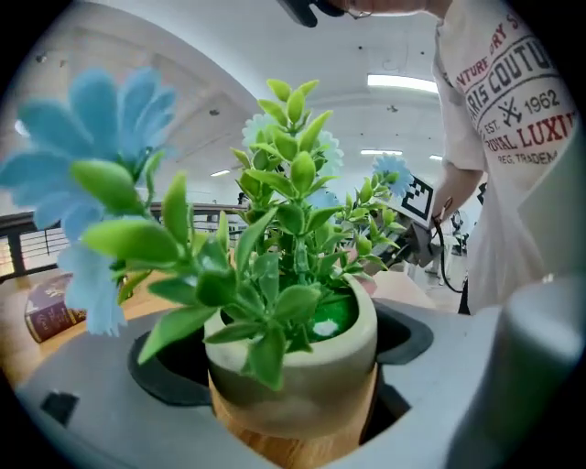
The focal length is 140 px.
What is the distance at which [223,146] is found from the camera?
358.3 centimetres

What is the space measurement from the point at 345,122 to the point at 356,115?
34.8 cm

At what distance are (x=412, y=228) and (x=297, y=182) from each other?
179 mm

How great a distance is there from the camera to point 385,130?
283.8cm

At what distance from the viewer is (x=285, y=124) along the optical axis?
0.08 meters

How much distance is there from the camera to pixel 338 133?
11.042ft

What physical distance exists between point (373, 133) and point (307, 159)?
4779 mm

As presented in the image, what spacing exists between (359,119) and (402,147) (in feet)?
6.36

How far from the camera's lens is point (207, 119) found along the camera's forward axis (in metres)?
2.42

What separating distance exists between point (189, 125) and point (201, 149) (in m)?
1.18

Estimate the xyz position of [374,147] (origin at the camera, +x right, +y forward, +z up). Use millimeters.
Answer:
(2755, 3694, 2857)

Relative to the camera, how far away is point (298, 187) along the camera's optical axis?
8.0 centimetres

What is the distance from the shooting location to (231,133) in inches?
120.40

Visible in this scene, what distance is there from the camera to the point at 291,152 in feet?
0.25

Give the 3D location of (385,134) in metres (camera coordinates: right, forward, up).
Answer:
(2.720, 2.982, 2.889)

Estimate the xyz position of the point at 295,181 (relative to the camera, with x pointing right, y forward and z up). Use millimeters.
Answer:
(3, 79, 31)

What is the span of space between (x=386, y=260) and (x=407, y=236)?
47mm

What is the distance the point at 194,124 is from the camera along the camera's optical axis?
2463 mm
